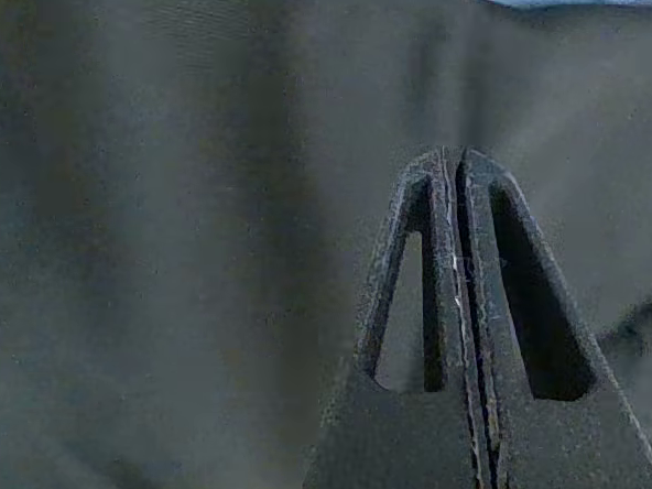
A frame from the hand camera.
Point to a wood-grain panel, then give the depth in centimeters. I don't see the wood-grain panel anywhere in the frame.
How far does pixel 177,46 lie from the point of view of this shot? About 20.1 cm from the camera.
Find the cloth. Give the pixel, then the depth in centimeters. 69,234, 20.7 cm
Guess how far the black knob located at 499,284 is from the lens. I can't tell, because I don't see any black knob.
